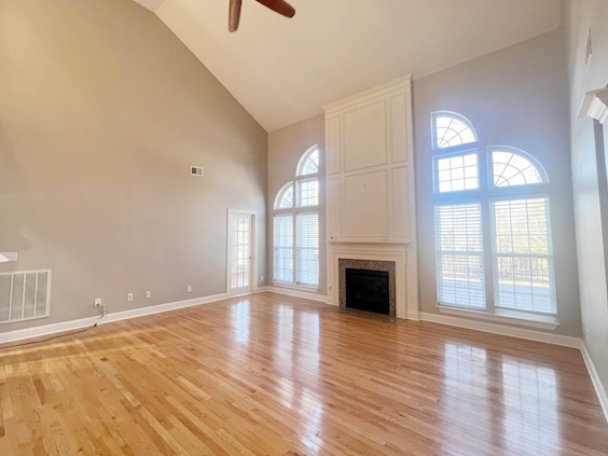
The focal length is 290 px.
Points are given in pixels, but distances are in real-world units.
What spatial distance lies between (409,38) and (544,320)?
15.1 ft

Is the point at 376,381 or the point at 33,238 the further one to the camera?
the point at 33,238

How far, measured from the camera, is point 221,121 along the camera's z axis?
6650 mm

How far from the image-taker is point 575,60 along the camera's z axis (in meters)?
3.18

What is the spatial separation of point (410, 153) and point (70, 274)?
6.01 m

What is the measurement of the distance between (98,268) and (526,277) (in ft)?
21.9

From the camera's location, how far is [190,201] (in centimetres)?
603

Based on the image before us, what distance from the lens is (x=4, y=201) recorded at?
390cm

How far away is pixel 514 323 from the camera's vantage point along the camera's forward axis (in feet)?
14.0

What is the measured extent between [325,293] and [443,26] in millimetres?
5201

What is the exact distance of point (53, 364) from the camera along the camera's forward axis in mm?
3226

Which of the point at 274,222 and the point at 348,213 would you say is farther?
the point at 274,222

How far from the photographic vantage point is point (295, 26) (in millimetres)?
4937

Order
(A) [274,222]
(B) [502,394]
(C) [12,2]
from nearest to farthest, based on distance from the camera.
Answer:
(B) [502,394] → (C) [12,2] → (A) [274,222]

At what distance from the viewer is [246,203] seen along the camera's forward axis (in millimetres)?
7167

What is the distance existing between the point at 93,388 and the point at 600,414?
14.5 feet

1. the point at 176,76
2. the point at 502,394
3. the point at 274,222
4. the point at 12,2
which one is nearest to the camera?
the point at 502,394

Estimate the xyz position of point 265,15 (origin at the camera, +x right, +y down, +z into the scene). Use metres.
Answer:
(-0.67, -3.68, 4.88)

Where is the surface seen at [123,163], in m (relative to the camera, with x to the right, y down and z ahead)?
(-3.27, -1.18, 5.07)

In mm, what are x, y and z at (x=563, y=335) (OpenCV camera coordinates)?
(3387, 1405, 3926)

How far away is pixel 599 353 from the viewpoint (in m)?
2.66

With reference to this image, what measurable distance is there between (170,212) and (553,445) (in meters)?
5.99

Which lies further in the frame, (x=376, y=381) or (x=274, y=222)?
(x=274, y=222)
